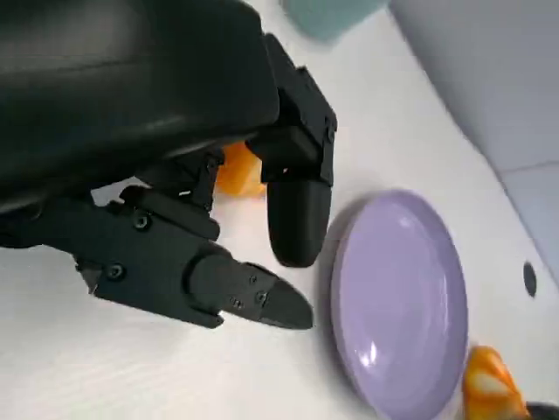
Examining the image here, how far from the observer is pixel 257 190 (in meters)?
0.218

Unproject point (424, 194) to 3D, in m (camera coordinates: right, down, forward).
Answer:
(0.158, -0.019, 0.389)

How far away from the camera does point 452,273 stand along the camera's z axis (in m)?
0.361

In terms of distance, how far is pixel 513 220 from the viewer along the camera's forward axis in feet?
1.819

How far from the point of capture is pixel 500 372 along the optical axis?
0.368 metres

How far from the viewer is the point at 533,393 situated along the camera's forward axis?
1.606ft

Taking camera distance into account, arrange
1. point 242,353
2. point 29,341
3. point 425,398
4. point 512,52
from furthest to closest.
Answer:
point 512,52 > point 425,398 > point 242,353 > point 29,341

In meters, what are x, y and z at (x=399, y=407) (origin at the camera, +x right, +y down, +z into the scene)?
(0.096, 0.164, 0.285)

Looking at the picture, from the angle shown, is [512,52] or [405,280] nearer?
[405,280]

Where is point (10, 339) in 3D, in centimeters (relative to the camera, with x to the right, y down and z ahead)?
(-11.9, 5.6, 14.8)

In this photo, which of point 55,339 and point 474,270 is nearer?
point 55,339

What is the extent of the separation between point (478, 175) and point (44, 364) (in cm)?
53.3

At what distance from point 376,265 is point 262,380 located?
0.468ft

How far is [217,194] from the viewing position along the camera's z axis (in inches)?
8.85

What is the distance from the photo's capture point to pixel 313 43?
1.020ft

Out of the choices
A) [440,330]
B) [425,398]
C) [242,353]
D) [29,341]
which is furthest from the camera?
[440,330]

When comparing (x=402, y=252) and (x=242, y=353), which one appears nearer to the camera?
(x=242, y=353)

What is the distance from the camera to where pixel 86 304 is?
0.168 metres

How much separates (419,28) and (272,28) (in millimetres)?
249

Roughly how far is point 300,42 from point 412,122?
0.571 ft

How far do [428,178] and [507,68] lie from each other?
7.09 inches

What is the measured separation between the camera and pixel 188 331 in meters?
0.198

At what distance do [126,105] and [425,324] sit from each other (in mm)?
349
